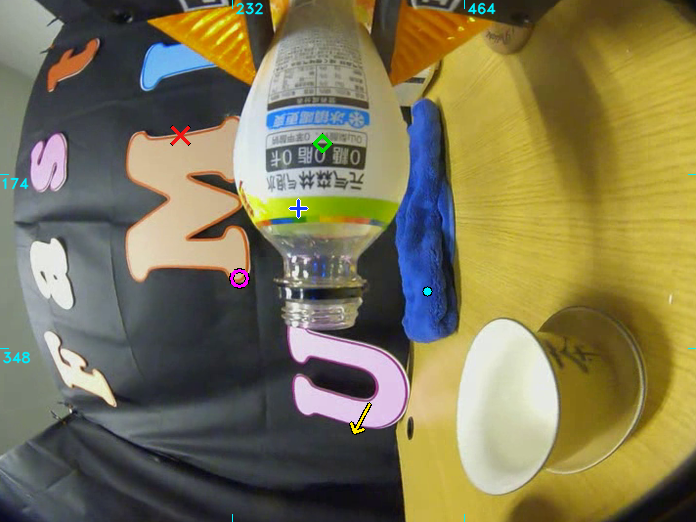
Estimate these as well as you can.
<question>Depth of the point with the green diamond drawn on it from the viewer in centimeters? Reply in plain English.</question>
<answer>The point with the green diamond drawn on it sits 7.2 centimetres from the camera.</answer>
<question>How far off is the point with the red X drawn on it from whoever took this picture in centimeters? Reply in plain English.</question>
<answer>By my estimate, the point with the red X drawn on it is 57.0 centimetres from the camera.</answer>
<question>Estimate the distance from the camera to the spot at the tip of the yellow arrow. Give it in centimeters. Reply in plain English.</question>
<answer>In camera coordinates, the spot at the tip of the yellow arrow has a depth of 64.8 centimetres.</answer>
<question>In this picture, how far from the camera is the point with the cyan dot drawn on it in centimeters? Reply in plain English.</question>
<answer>The estimated depth of the point with the cyan dot drawn on it from the camera is 34.9 centimetres.</answer>
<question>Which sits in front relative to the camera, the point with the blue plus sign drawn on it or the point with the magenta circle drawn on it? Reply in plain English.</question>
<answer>For the point with the blue plus sign drawn on it versus the point with the magenta circle drawn on it, closer to the camera is the point with the blue plus sign drawn on it.</answer>
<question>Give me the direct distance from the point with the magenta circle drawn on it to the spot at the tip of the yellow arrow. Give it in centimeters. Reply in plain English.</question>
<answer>The segment joining the point with the magenta circle drawn on it and the spot at the tip of the yellow arrow has a length of 49.1 centimetres.</answer>
